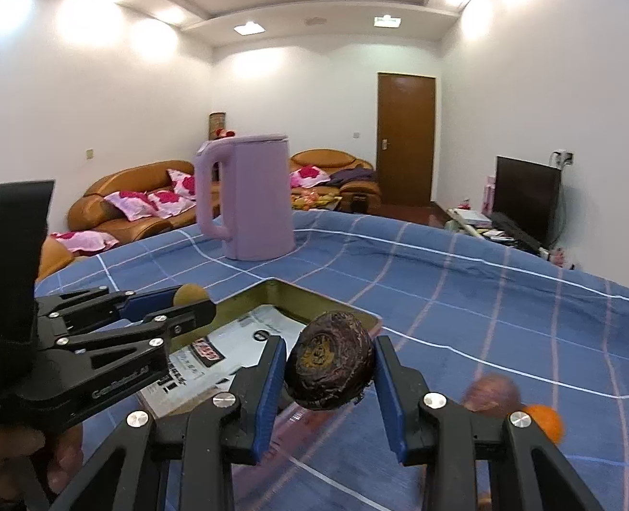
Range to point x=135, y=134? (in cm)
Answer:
270.2 cm
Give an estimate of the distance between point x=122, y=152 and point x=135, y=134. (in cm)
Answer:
30.2 cm
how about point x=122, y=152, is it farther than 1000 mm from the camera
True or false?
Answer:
true
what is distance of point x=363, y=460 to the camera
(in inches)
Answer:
6.6 in
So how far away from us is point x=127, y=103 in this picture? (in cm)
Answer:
246.9 cm
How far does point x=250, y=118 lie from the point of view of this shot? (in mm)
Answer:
4173 mm
